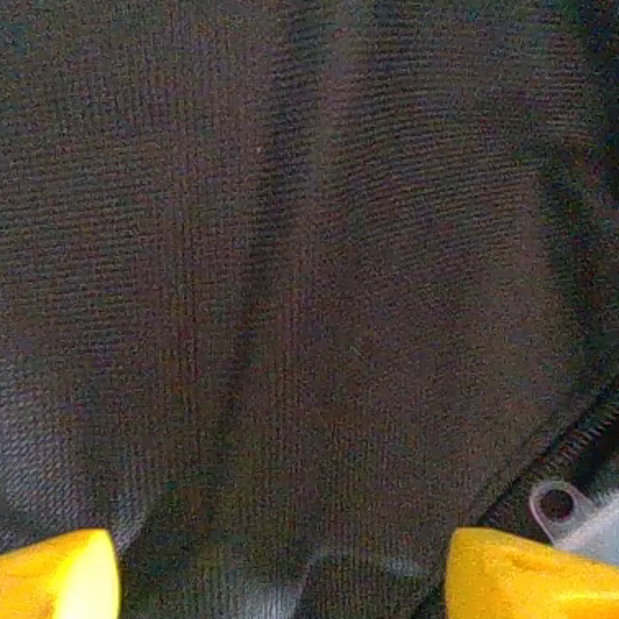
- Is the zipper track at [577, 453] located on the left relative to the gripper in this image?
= no
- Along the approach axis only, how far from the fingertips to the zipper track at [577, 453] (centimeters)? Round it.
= 3
